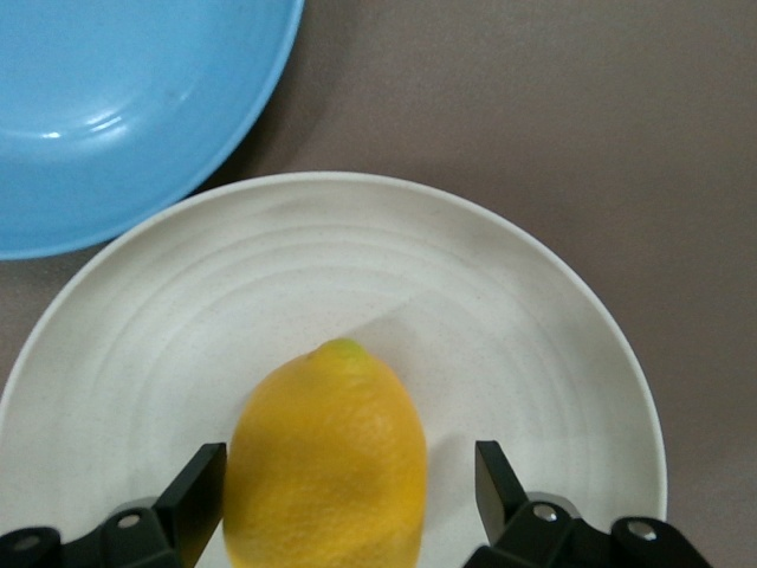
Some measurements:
Operator: What distance lies between the lemon @ [324, 488] and the tips of the gripper? Answer in cm.
Robot: approximately 3.9 cm
